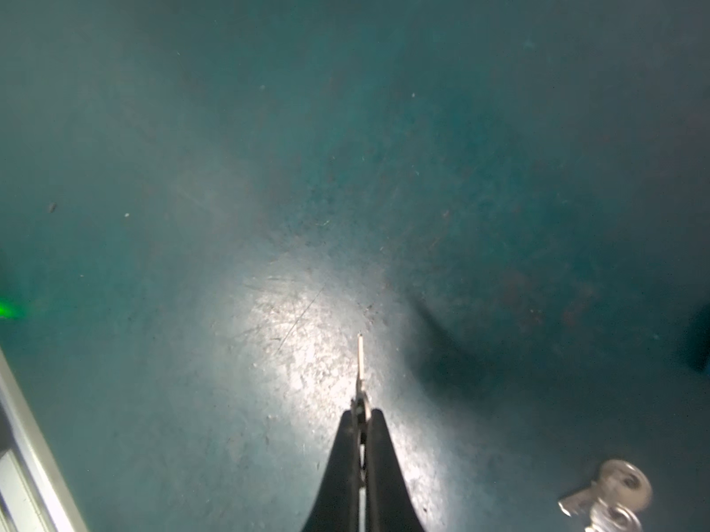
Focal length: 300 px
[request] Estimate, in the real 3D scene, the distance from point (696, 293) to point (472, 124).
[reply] Approximately 10.0 centimetres.
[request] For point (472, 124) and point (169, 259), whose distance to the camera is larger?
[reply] It's point (169, 259).
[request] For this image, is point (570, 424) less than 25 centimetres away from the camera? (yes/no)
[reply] yes
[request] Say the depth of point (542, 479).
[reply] Around 11.7 centimetres.
